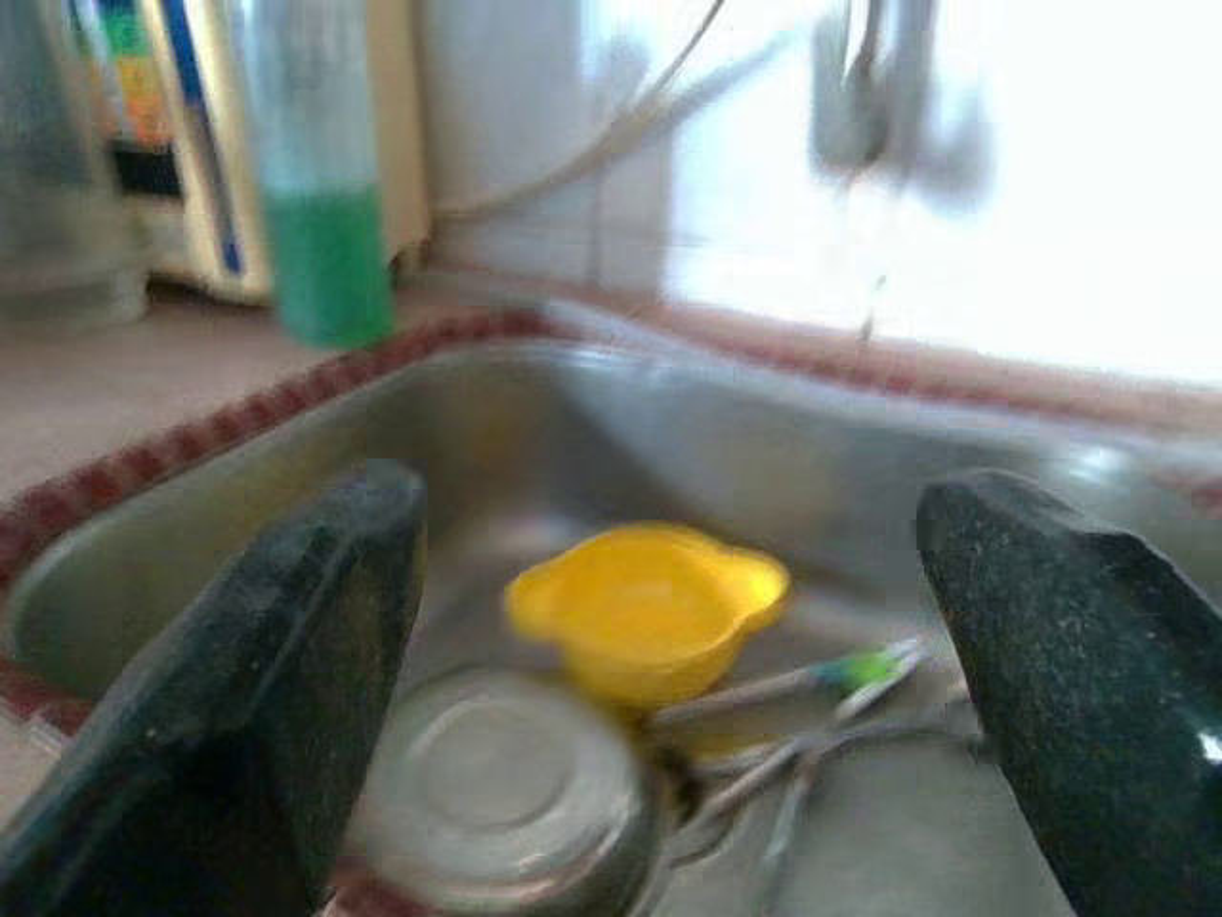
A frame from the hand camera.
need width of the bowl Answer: ~4.0 inches
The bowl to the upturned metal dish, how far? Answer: ~4.7 inches
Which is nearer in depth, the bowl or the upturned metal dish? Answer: the upturned metal dish
